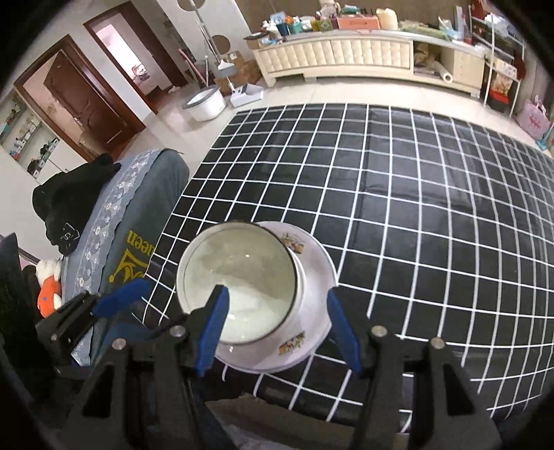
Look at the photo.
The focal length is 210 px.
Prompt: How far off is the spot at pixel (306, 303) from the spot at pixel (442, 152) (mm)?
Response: 354 mm

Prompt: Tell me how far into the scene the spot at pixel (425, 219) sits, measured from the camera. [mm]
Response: 246 mm

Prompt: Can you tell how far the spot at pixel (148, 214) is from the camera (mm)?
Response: 574 mm

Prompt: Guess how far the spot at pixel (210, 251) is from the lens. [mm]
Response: 183 mm

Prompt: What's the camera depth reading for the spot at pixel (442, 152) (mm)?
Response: 276 mm

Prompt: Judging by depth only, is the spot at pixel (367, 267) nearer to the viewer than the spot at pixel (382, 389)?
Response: No

